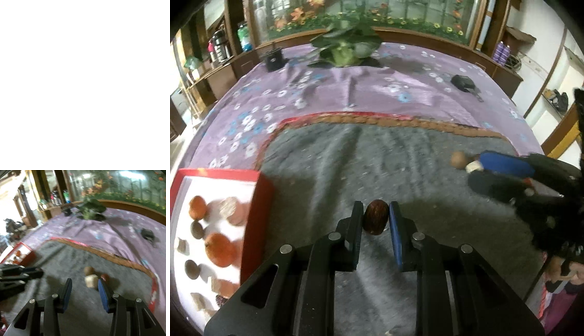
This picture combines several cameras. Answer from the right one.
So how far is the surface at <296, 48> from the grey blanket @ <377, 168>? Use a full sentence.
Measured in 3D, the distance from the surface at <296, 48> to the grey blanket @ <377, 168> is 0.592 metres.
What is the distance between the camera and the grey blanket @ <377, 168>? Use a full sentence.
Seen from the camera, the grey blanket @ <377, 168> lies at a depth of 0.166 metres.
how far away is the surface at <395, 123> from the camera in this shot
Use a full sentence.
As far as I can tell, the surface at <395, 123> is 0.198 metres from the camera.
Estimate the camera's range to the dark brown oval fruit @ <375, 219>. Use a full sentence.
The dark brown oval fruit @ <375, 219> lies at roughly 0.107 metres from the camera.
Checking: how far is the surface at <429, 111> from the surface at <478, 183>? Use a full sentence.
The distance of the surface at <429, 111> from the surface at <478, 183> is about 0.161 metres.
